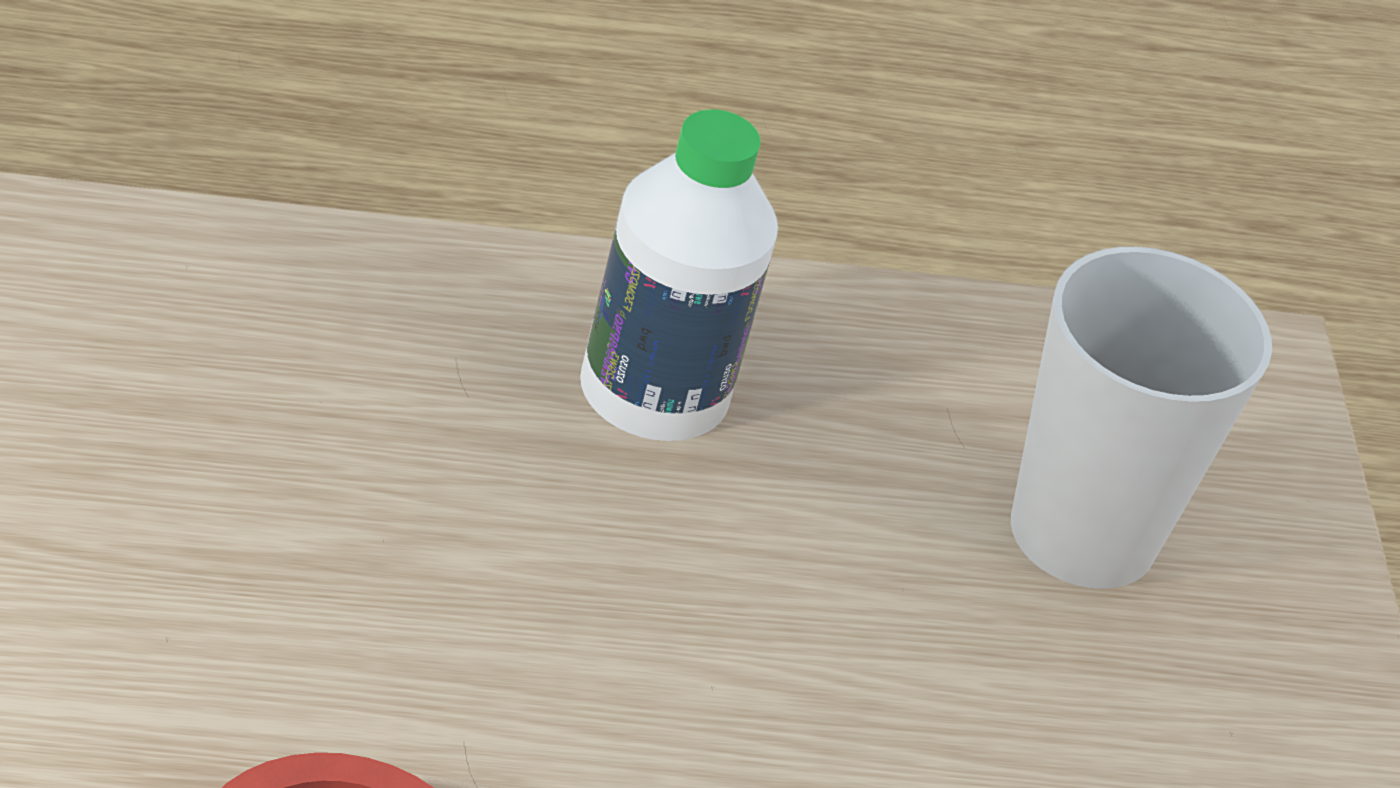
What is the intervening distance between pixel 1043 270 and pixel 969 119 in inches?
7.26

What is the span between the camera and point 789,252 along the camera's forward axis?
307.0cm

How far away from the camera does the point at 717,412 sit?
1533 millimetres

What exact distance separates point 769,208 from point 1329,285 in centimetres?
175.2

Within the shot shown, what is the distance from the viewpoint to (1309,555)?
1.55 metres

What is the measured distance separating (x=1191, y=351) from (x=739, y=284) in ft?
0.58

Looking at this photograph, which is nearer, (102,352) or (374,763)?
(374,763)

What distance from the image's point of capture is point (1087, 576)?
1.51 meters

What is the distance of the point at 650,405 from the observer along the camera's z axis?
1516mm

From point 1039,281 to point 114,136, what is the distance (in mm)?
732

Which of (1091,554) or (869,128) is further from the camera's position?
(869,128)

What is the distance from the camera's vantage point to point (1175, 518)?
4.923 ft

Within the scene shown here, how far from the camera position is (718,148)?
4.778 feet

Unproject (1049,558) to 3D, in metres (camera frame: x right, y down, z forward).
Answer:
(0.135, 0.063, 1.512)

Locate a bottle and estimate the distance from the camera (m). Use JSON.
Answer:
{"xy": [682, 284], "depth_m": 1.473}

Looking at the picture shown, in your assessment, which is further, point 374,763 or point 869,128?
point 869,128

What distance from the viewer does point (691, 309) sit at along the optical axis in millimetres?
1481

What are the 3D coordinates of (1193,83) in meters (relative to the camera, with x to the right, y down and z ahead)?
(0.420, -0.264, 3.335)
